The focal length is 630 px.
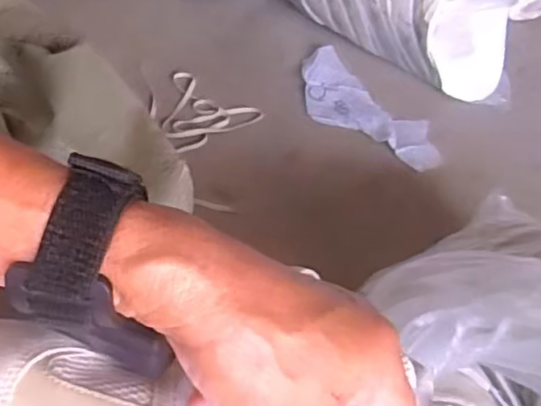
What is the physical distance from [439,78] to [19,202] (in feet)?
3.067

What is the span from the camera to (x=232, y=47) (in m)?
1.122

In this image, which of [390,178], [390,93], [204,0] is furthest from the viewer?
[204,0]

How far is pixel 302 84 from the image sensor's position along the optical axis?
1.073 meters

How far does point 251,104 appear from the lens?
1028 millimetres

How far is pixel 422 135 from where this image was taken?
3.218 feet

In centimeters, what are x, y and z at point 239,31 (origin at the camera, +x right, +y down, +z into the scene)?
(-5.8, -32.2, 115.5)

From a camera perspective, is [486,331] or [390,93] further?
[390,93]

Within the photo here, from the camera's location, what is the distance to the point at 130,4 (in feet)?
3.701

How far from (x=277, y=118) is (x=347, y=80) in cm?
14.8

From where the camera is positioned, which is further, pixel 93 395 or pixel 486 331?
pixel 486 331

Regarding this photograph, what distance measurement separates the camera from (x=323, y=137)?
998 millimetres

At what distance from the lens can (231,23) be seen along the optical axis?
1165 millimetres

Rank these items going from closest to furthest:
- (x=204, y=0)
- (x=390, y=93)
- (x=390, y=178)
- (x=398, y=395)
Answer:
(x=398, y=395)
(x=390, y=178)
(x=390, y=93)
(x=204, y=0)

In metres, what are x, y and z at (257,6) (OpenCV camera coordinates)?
(-0.026, -0.388, 1.211)

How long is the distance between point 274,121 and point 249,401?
82.6 cm

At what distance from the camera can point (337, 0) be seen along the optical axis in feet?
3.512

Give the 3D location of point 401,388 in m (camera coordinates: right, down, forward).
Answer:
(0.048, 0.068, 0.236)

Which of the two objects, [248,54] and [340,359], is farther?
[248,54]

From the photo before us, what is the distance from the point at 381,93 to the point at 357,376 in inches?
36.17

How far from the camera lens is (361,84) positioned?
1.060 meters

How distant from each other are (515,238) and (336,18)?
0.576m

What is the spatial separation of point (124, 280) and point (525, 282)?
438 millimetres
